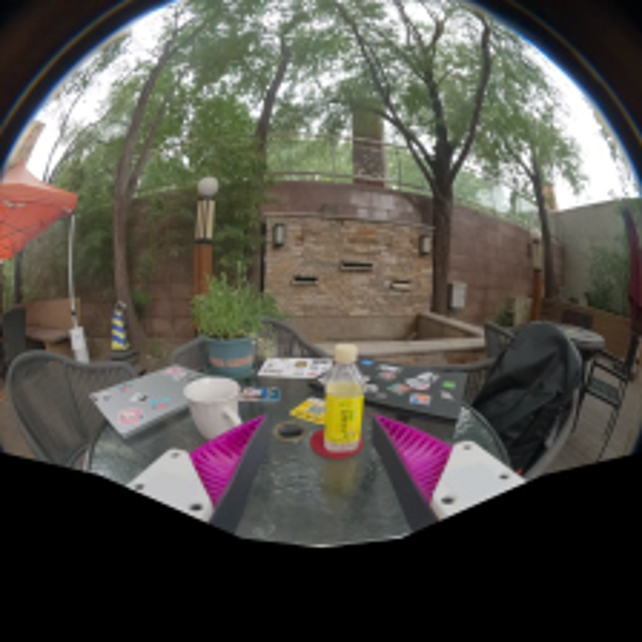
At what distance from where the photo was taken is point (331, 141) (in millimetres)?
3140

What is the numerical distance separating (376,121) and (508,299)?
163.13 inches

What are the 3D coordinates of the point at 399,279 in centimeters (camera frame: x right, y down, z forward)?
(120.7, -62.6, 374.8)

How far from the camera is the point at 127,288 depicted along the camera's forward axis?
249.9cm

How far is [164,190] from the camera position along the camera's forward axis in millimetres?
2456

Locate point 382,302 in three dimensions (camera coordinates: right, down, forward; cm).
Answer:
(92.1, -26.3, 375.6)

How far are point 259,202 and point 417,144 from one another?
2.81 metres

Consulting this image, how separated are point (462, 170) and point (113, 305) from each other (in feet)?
19.77

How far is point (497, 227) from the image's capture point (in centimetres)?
374.5

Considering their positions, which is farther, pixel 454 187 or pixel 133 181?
pixel 454 187

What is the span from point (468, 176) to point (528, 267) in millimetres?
2484

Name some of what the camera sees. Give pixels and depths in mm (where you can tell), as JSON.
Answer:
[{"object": "potted plant", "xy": [230, 316]}, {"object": "brick wall", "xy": [359, 265], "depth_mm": 3602}, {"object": "small clear bottle", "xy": [345, 411]}, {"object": "glass table", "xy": [288, 502]}, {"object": "white cup", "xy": [216, 405], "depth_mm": 347}, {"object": "black bag", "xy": [531, 388]}]

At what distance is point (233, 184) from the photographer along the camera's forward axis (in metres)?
2.67

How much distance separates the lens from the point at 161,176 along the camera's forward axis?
234.2cm

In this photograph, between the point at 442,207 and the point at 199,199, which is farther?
the point at 442,207

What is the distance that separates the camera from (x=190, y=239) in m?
2.72

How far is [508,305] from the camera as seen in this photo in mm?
3908
